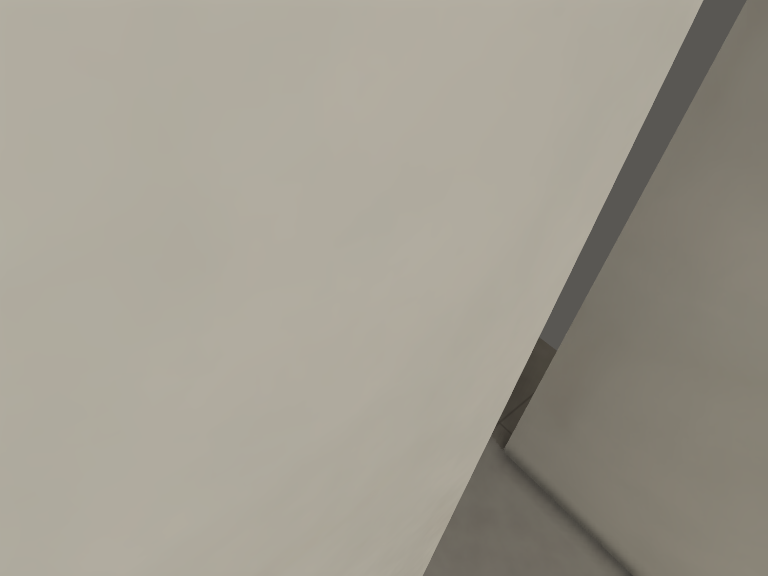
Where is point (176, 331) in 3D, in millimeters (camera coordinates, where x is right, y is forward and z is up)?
(-53, 122, -11)

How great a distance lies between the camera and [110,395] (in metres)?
0.120

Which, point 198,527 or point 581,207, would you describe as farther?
point 581,207

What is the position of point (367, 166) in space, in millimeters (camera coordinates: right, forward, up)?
(-5, 133, 34)

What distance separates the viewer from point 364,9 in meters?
0.104

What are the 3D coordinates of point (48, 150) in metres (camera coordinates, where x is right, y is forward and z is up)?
(-0.056, 0.080, 0.023)

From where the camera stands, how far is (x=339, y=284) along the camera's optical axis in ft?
0.513

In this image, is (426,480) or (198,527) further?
(426,480)

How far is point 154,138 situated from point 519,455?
103.7 centimetres

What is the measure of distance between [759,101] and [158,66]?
600 mm

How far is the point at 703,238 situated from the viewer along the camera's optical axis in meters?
0.575

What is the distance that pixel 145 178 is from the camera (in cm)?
9.4

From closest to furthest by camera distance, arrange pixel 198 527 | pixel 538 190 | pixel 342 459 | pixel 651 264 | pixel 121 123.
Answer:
pixel 121 123, pixel 198 527, pixel 538 190, pixel 342 459, pixel 651 264

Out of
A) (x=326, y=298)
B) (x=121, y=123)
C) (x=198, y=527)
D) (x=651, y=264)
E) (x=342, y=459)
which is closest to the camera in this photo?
(x=121, y=123)

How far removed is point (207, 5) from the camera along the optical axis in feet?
0.274

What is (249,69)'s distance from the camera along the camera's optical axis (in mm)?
95

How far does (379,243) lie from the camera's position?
15.8 centimetres

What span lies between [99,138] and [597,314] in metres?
0.746

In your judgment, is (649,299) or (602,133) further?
(649,299)

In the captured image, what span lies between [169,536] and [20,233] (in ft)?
0.452

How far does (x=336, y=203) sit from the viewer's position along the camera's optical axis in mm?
133

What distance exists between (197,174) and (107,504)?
0.352 ft

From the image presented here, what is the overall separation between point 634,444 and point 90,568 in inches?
31.52
